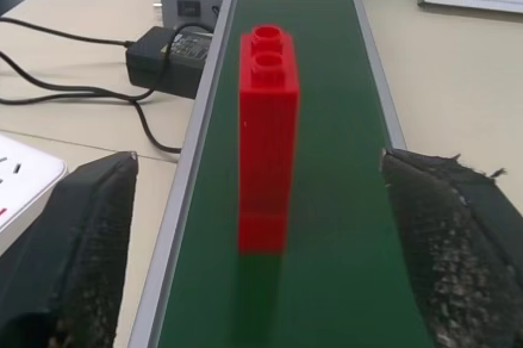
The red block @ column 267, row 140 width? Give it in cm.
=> approximately 1.6 centimetres
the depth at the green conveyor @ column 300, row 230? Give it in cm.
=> approximately 16.8 centimetres
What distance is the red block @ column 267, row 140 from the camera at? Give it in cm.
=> approximately 13.2 centimetres
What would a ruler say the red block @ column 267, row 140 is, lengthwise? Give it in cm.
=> approximately 7.5 centimetres
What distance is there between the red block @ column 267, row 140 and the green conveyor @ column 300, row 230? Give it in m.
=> approximately 0.051 metres
